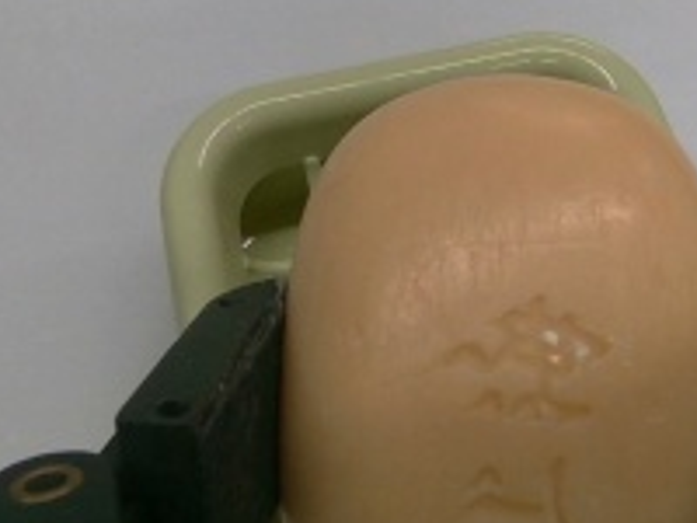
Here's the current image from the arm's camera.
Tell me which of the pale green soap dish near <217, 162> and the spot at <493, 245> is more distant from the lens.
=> The pale green soap dish near <217, 162>
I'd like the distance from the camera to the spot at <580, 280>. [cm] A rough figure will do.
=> 7 cm
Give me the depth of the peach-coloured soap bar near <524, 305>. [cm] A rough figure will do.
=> 7 cm
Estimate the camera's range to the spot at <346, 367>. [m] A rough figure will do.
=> 0.08 m
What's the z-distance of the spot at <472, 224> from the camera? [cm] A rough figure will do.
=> 8 cm
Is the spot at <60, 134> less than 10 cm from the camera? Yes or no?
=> No
